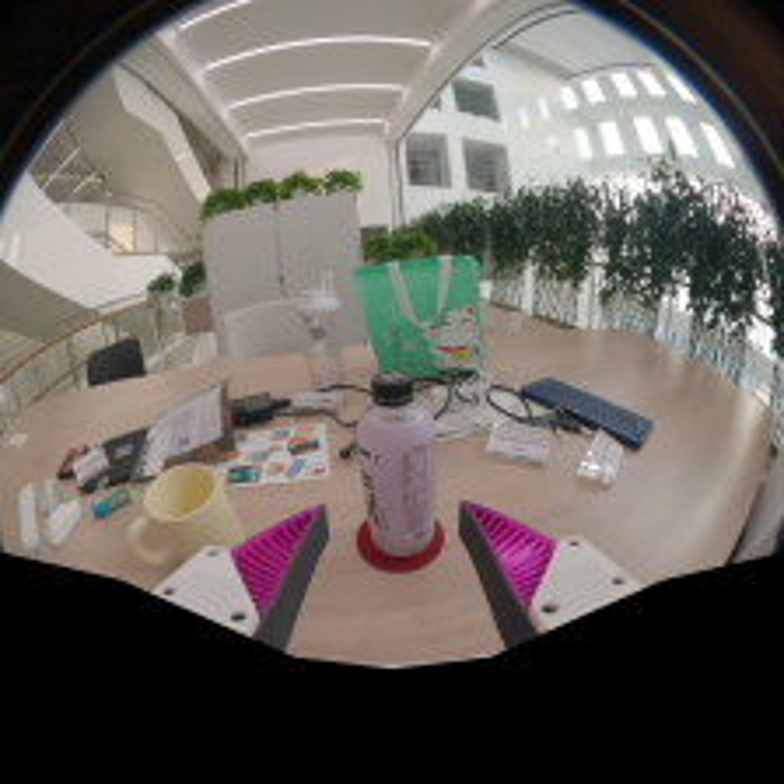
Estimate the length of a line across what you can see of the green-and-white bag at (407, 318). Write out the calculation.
Physical size ≈ 24.6 cm
Edges: (365, 322), (480, 313)
Apparent size = √((480 − 365)² + (322 − 313)²) = 115 px
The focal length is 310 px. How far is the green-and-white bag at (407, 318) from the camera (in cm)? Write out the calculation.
Depth = focal length × physical size ÷ apparent size = 310 × 24.6 ÷ 115 = 66.3 cm
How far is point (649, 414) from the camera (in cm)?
45.7
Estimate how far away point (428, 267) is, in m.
0.579
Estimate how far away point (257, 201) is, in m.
2.343
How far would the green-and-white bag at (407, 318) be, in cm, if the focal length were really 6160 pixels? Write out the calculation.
Depth = focal length × physical size ÷ apparent size = 6160 × 24.6 ÷ 115 = 1317.7 cm
